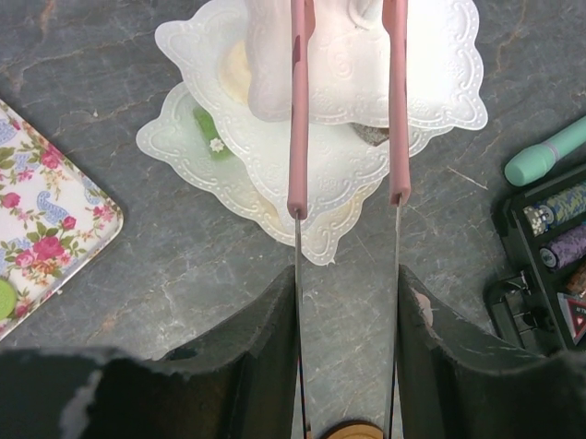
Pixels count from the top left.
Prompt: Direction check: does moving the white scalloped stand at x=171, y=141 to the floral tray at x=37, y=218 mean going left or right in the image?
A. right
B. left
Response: B

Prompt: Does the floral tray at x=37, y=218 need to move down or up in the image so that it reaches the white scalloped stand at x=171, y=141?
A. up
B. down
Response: A

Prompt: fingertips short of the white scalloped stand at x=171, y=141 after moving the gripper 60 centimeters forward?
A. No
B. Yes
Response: A

